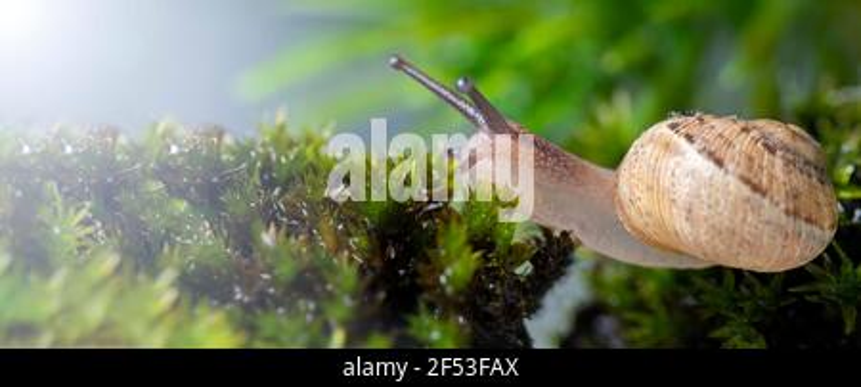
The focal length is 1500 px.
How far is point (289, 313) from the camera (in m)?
0.19
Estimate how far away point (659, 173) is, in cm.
20.4
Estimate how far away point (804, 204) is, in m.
0.20
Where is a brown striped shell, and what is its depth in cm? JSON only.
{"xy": [728, 192], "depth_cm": 19.7}
